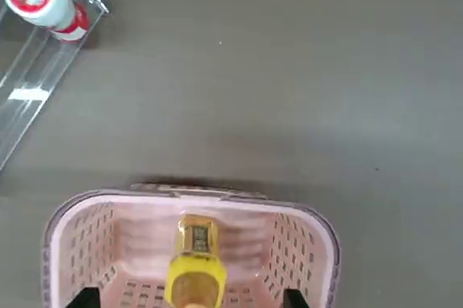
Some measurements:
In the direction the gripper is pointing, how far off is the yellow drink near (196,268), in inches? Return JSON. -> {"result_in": 5.9}
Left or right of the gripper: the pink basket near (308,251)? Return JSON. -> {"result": "right"}
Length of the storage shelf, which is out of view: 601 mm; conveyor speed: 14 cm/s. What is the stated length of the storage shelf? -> The stated length of the storage shelf is 601 mm.
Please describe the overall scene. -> The view looks down on a plain grey surface. A pink perforated basket at the bottom holds a bottle with a yellow cap or top, and two dark gripper tips are visible at the lower edge. In the upper left corner, a clear plastic container holds a white and red item.
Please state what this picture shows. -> The picture shows a pink basket with a yellow bottle inside it on a grey surface, with part of a clear container in the upper left corner.
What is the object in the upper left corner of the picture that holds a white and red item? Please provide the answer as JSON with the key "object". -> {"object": "clear plastic tray"}
